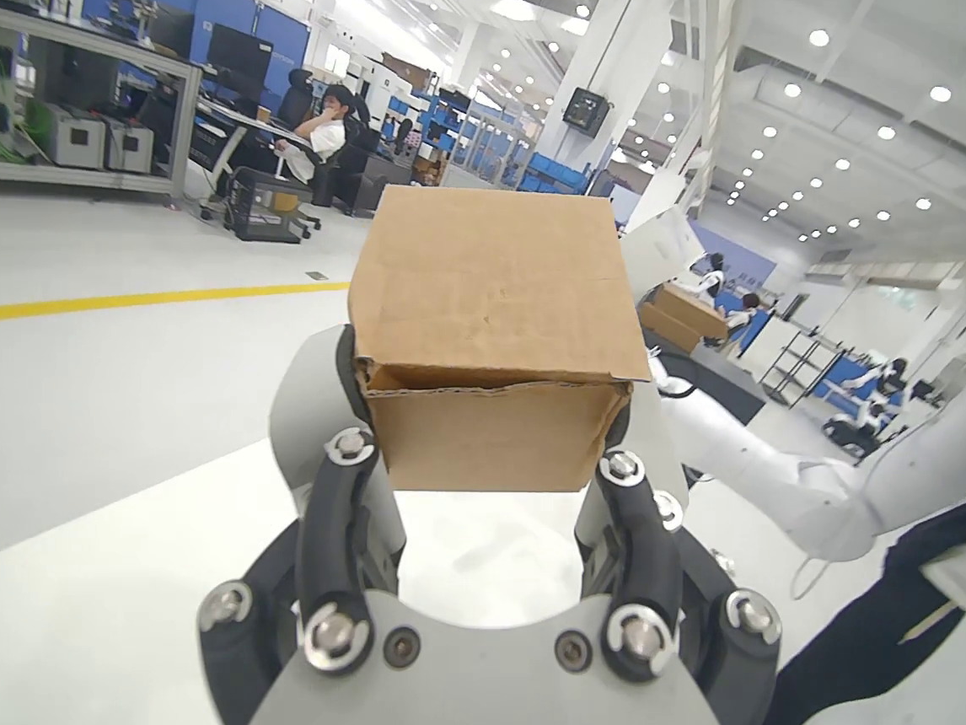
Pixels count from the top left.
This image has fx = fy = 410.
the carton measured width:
7.3 cm.
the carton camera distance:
10.4 cm.
